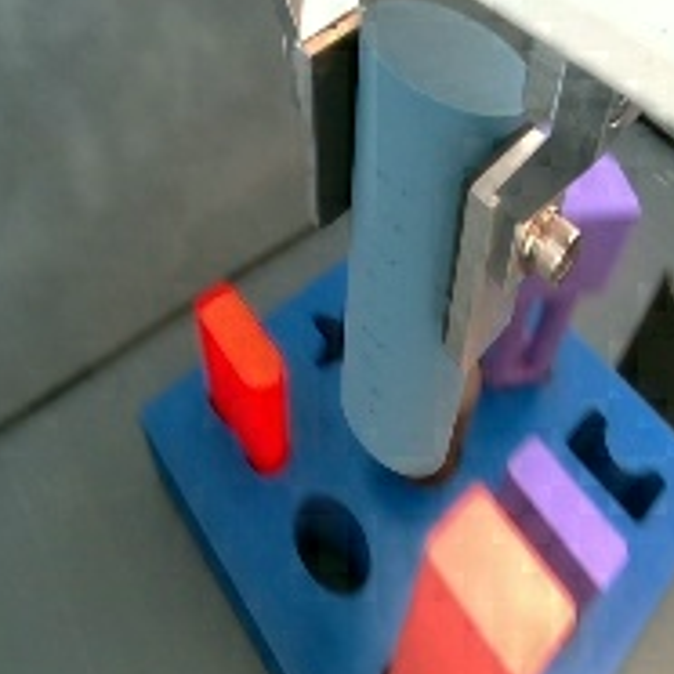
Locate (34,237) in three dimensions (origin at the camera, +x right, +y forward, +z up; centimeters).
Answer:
(-18.3, 35.3, 4.5)

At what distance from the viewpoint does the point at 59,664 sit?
0.287 meters

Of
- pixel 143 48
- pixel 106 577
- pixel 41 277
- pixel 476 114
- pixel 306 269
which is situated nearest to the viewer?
pixel 476 114

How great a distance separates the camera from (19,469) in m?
0.340

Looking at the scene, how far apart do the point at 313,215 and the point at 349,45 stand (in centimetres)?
3.8

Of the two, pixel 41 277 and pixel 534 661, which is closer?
pixel 534 661

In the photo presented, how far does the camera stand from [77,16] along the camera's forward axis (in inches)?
14.24

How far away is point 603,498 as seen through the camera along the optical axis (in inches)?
11.36

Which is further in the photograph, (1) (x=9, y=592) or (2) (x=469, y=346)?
(1) (x=9, y=592)

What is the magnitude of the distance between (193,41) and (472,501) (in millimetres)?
324

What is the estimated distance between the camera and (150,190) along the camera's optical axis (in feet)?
1.267

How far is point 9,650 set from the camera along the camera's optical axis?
289mm

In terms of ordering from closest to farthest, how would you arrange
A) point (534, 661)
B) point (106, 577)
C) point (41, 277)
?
point (534, 661)
point (106, 577)
point (41, 277)

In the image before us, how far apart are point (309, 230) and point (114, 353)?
6.28 inches

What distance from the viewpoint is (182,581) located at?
0.310 meters

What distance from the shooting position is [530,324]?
0.341 meters

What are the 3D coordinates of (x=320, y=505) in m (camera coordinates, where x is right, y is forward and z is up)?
(-0.008, 0.291, -0.065)

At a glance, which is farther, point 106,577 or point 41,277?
point 41,277

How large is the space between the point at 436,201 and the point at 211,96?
0.305 metres

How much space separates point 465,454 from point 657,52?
0.818 ft

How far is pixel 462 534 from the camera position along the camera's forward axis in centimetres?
16.8

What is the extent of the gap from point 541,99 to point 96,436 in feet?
1.046

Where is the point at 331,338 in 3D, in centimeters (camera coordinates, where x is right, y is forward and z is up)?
(-0.3, 35.1, -0.1)
